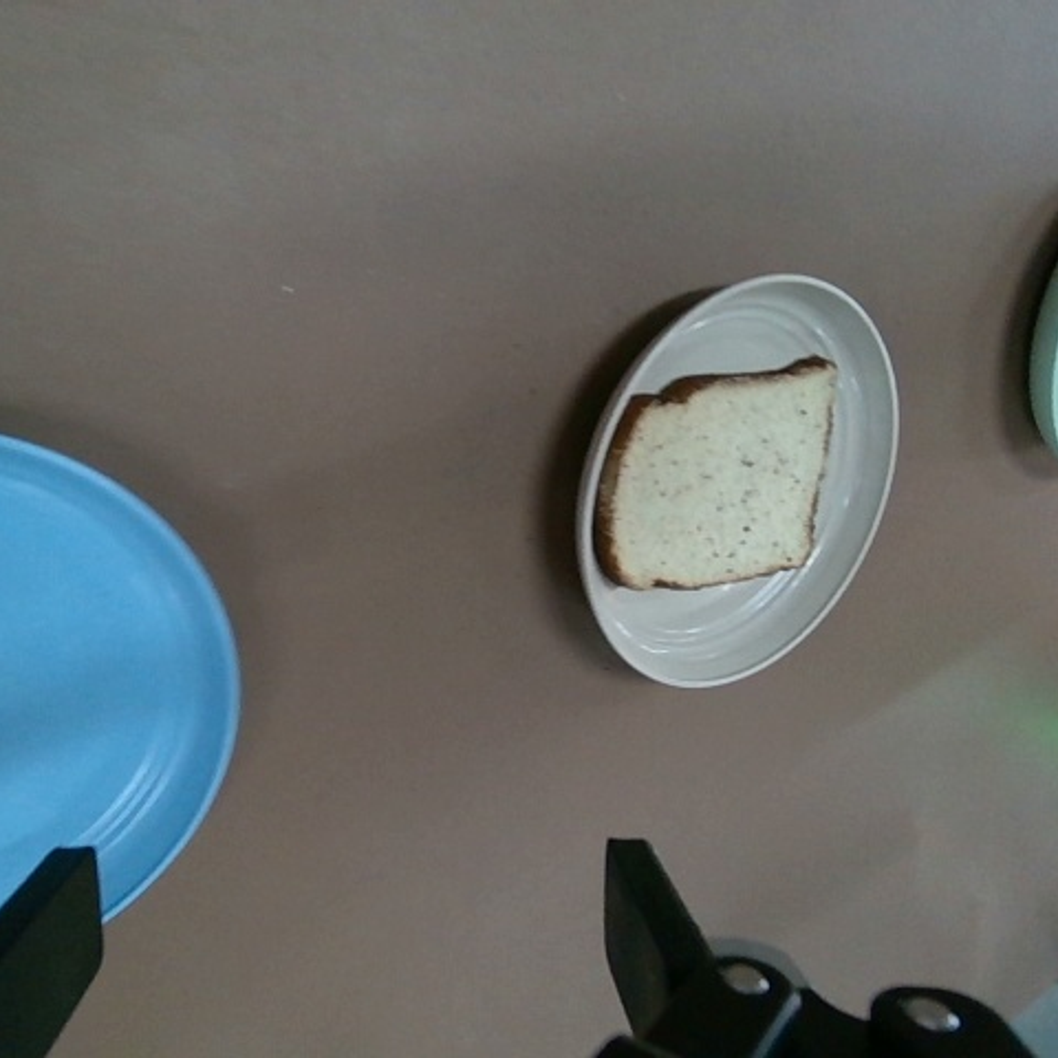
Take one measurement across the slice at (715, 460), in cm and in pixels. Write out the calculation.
Real size: about 10.1 cm
Edge pixels: (715, 375), (715, 583)
Apparent size = 583 - 375 = 208 px
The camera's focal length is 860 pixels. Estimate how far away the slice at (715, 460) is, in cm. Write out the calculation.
Distance from the camera = focal length * real size / apparent size = 860 * 10.1 / 208 = 41.8 cm
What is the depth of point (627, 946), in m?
0.132
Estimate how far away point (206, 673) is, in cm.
31.1
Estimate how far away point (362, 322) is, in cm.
31.5
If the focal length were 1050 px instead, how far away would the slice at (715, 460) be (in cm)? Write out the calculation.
Distance from the camera = focal length * real size / apparent size = 1050 * 10.1 / 208 = 51.0 cm
